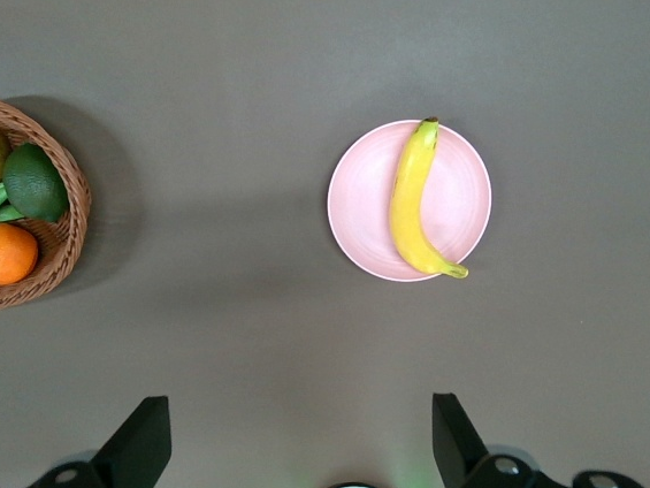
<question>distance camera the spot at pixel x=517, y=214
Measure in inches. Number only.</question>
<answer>22.1</answer>
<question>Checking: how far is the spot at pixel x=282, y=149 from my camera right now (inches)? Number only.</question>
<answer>21.6</answer>
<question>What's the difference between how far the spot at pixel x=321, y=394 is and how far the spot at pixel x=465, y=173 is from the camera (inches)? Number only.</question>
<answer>3.7</answer>
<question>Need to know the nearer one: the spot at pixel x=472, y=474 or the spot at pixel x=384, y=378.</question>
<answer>spot at pixel x=472, y=474</answer>
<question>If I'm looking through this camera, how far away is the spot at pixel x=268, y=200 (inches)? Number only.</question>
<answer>22.3</answer>
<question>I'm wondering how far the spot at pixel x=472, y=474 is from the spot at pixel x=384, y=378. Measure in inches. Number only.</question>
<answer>21.3</answer>
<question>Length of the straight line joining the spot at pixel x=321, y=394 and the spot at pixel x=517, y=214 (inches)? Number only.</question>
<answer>14.2</answer>
